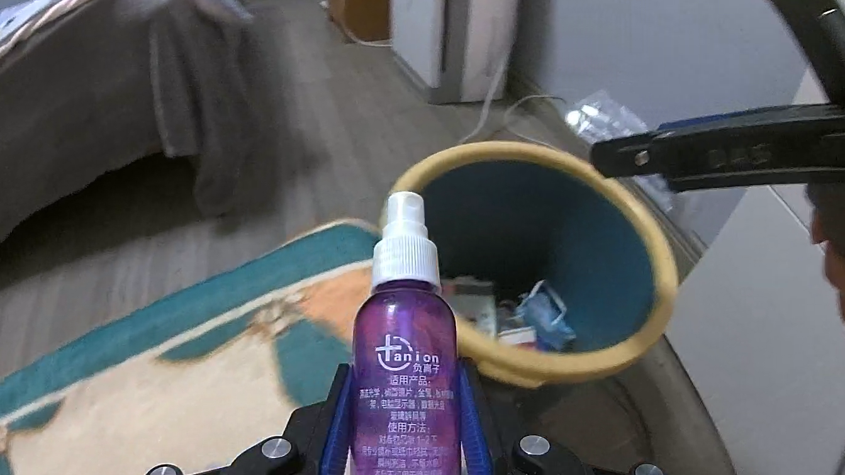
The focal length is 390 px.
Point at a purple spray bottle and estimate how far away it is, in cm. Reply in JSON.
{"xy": [405, 420], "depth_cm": 9.5}
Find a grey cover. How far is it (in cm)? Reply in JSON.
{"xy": [139, 74], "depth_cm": 46.8}
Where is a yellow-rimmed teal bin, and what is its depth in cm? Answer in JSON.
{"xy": [513, 216], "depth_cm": 43.0}
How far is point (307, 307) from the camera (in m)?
0.281
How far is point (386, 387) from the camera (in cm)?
9.9
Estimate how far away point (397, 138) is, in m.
0.861
